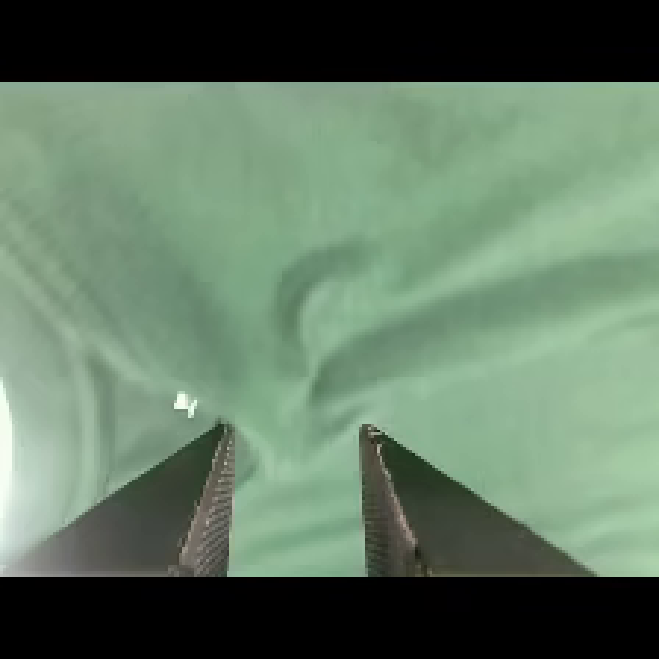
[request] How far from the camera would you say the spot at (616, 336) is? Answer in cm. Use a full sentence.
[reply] In camera coordinates, the spot at (616, 336) has a depth of 27.8 centimetres.
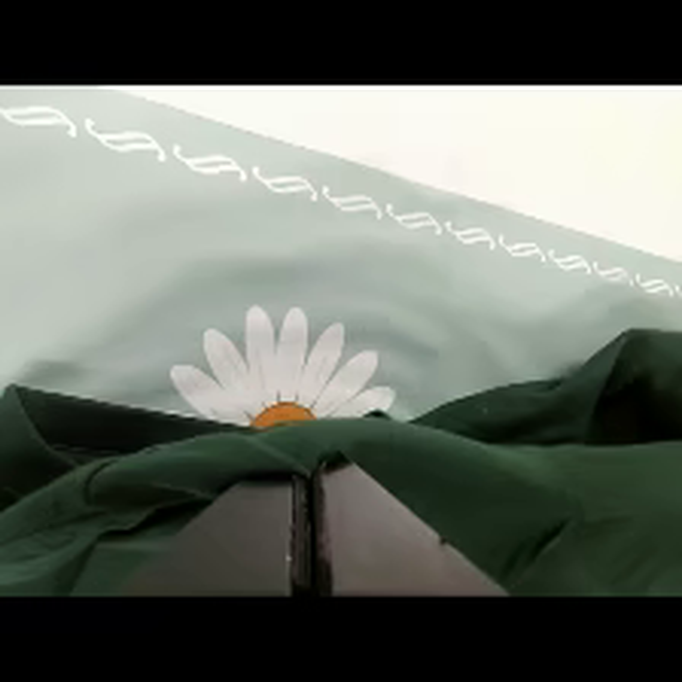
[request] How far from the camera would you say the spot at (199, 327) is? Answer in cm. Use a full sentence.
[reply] In camera coordinates, the spot at (199, 327) has a depth of 29.7 centimetres.
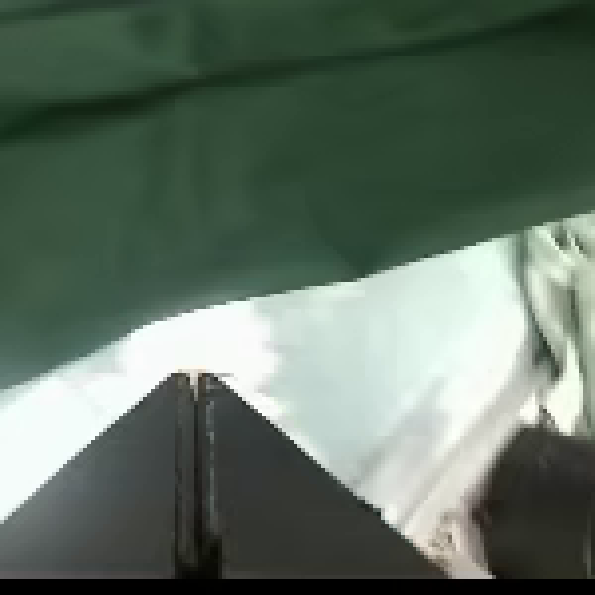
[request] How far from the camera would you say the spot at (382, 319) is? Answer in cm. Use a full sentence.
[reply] In camera coordinates, the spot at (382, 319) has a depth of 52.6 centimetres.
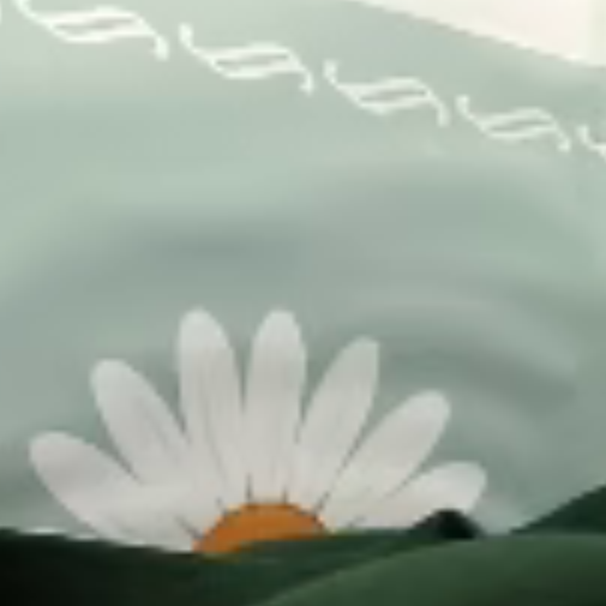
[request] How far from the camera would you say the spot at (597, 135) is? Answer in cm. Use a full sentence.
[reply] In camera coordinates, the spot at (597, 135) has a depth of 35.7 centimetres.
